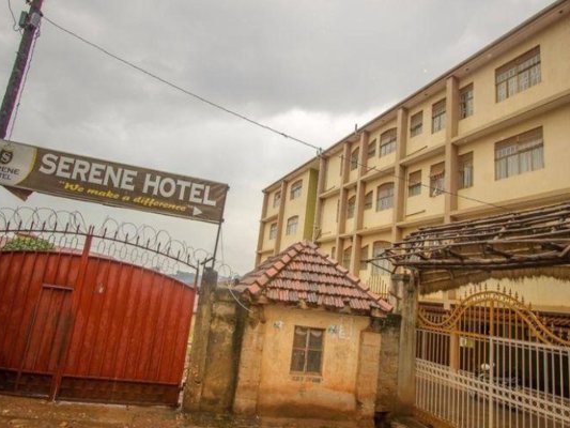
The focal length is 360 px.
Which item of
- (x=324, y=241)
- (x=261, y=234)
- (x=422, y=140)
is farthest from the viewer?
(x=261, y=234)

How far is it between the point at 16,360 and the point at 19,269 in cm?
163

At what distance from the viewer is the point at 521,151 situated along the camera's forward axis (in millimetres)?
13481

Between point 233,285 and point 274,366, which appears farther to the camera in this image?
point 233,285

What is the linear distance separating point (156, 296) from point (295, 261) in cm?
301

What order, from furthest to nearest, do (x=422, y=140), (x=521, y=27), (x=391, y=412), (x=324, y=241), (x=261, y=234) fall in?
(x=261, y=234) → (x=324, y=241) → (x=422, y=140) → (x=521, y=27) → (x=391, y=412)

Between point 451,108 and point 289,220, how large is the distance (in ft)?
57.2

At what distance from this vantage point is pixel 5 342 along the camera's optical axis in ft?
21.9

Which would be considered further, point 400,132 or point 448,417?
point 400,132

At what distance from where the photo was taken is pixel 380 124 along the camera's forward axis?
21.7 meters

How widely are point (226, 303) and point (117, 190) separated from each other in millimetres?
3126

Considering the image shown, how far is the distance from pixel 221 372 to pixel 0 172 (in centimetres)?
566

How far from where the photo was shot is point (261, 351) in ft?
22.8

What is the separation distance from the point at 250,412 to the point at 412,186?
14.8m

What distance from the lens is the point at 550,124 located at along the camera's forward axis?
12.6 m

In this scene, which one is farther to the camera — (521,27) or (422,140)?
(422,140)

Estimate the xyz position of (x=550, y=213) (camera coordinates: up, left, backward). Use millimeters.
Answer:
(10, -5444, -7234)

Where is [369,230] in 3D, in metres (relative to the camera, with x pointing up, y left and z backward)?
(-0.94, -4.79, -20.25)

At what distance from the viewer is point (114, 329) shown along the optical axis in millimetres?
6884

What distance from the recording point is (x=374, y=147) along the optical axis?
22.1 meters

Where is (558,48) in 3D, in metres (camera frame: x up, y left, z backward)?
(5.90, -9.79, -12.59)

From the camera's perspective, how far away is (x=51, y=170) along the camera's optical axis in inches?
283

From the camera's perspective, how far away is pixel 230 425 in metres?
6.35
